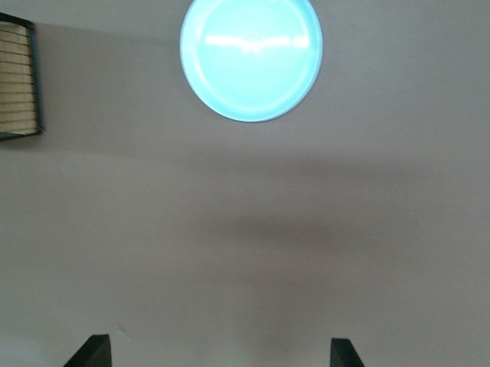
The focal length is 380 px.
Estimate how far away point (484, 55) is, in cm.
47.6
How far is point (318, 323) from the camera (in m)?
0.629
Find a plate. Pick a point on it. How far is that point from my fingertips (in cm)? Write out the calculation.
Where the fingertips would meet: pixel (224, 347), depth ~ 16.4 cm
Plate: pixel (251, 31), depth ~ 49.6 cm
Ahead = object depth - fingertip depth = 49.6 - 16.4 = 33.2 cm
Right of the fingertips ~ 1.5 cm
Down from the fingertips ~ -29.9 cm
Distance = sqrt(ahead**2 + right**2 + down**2) = sqrt(33.2**2 + 1.5**2 + (-29.9)**2) = 44.7 cm
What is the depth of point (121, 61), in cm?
53.0
